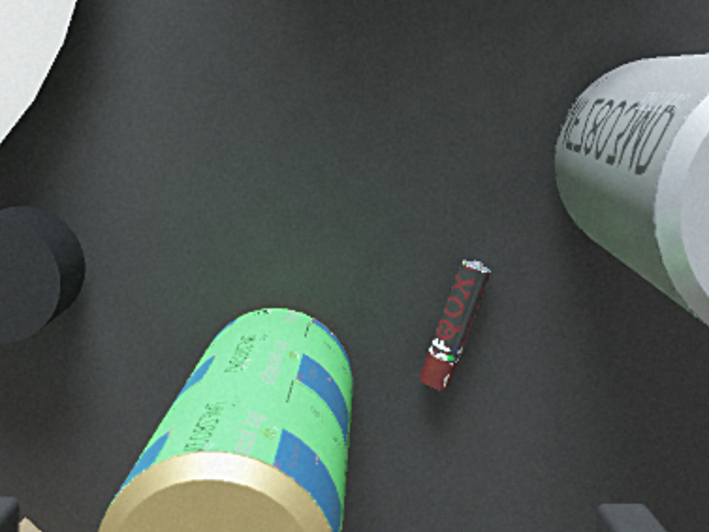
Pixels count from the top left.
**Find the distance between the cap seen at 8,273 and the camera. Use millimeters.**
Roughly 299 millimeters.

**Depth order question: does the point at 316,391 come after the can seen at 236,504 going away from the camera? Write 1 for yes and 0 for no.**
1

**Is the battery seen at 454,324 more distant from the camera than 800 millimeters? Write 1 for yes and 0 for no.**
0

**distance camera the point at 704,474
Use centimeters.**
Maybe 33.5 centimeters.

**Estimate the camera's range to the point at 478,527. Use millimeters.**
Close to 341 millimeters.

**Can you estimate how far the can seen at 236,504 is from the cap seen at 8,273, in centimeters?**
That's roughly 14.2 centimeters.

